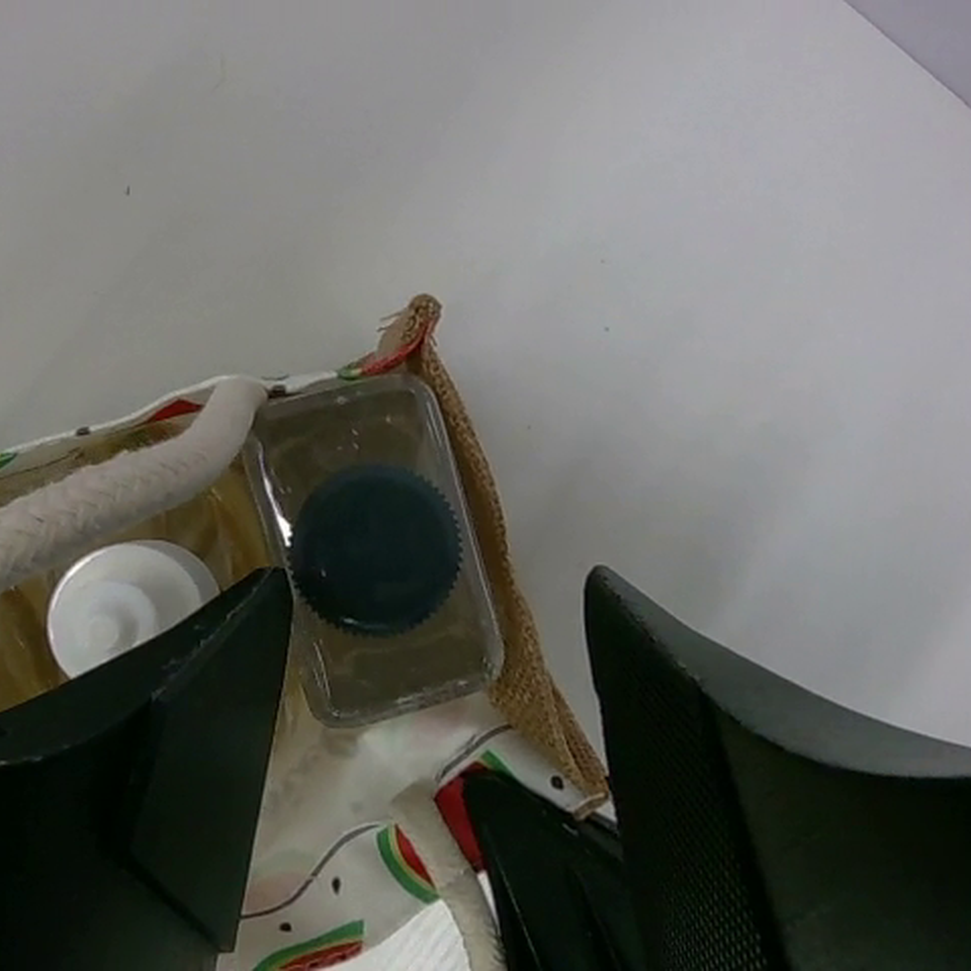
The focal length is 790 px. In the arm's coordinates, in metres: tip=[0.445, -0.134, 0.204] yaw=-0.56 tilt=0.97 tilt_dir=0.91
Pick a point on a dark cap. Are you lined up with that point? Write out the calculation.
Dark cap: pixel (377, 549)
Going straight down, the gripper lands at: (428, 588)
Gap right in the image ≈ -0.009 m
Gap up in the image ≈ 0.007 m
Image right, in the arm's axes = (cos(yaw), sin(yaw)) = (cos(-0.56), sin(-0.56)) = (0.847, -0.531)
Image up, in the arm's axes = (-sin(yaw), cos(yaw)) = (0.531, 0.847)
Move = gap right * image right + gap up * image up = -0.009 * (0.847, -0.531) + 0.007 * (0.531, 0.847) = (-0.004, 0.011) m
Goal = tip + move = (0.445, -0.134) + (-0.004, 0.011) = (0.441, -0.123) m
Distance to move = sqrt((-0.004)^2 + 0.011^2) = 0.012 m
Lined up (within 0.02 m)? 0.012 < 0.02, so yes
